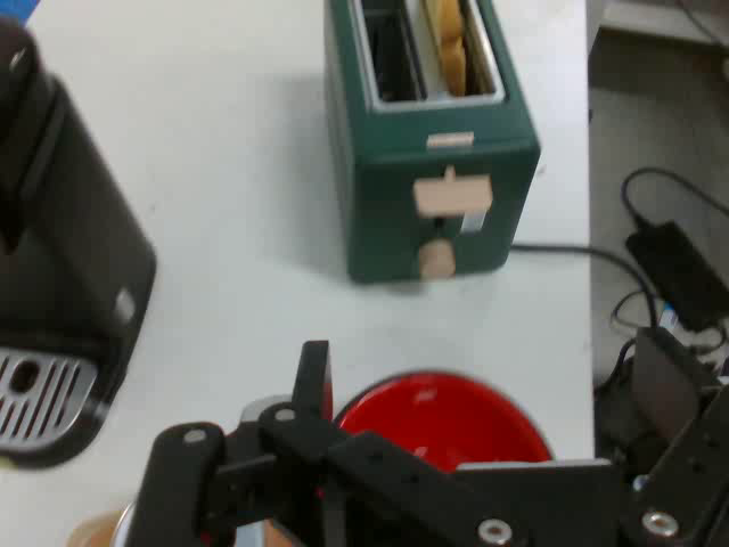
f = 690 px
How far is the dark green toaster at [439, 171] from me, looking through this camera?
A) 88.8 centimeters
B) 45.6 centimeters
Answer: B) 45.6 centimeters
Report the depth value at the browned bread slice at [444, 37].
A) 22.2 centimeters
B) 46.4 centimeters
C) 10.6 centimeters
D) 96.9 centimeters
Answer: B) 46.4 centimeters
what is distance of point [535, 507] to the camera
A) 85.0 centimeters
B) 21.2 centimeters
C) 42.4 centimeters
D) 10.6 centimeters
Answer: D) 10.6 centimeters
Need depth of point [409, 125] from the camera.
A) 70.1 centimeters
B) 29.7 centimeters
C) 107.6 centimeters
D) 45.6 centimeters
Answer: D) 45.6 centimeters
